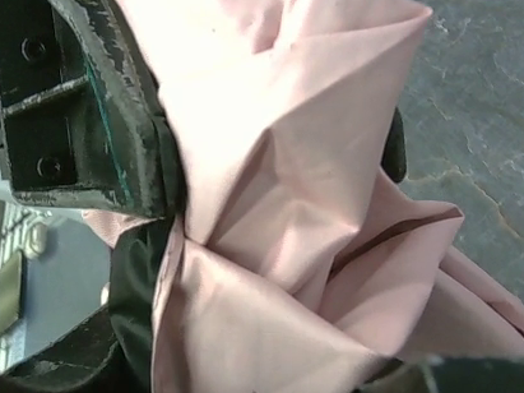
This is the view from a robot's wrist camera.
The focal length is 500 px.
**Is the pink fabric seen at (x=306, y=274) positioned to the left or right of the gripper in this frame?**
Right

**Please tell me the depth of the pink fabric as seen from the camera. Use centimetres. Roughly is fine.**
7 cm

